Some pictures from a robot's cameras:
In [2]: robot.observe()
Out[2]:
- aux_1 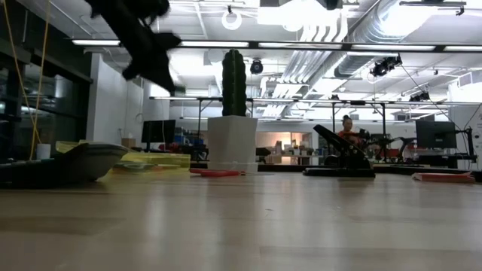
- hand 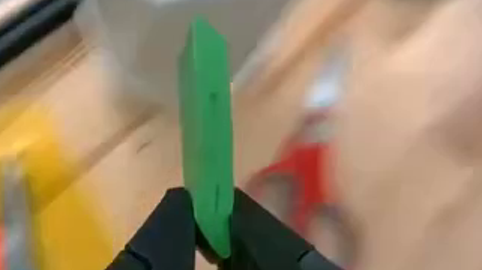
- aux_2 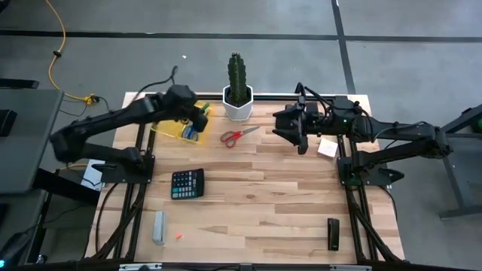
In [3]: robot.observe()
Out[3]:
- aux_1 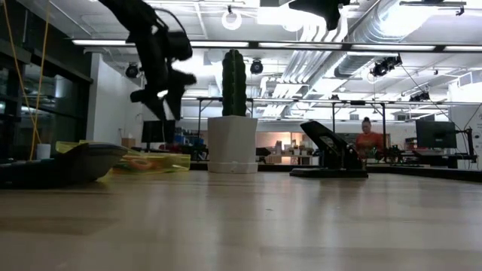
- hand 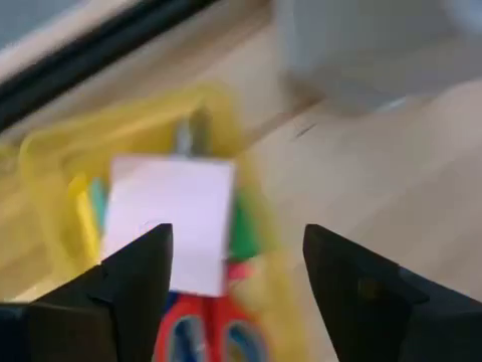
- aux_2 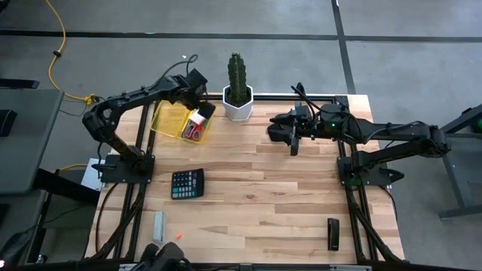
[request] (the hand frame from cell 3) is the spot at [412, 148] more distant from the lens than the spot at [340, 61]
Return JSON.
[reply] {"result": true}
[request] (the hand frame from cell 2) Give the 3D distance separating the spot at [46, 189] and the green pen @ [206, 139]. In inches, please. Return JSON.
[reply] {"result_in": 9.1}
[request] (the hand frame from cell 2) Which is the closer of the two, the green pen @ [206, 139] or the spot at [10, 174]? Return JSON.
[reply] {"result": "green pen @ [206, 139]"}
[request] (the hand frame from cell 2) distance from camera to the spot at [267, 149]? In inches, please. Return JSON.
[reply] {"result_in": 13.4}
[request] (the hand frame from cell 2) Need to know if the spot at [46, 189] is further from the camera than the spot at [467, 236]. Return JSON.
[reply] {"result": false}
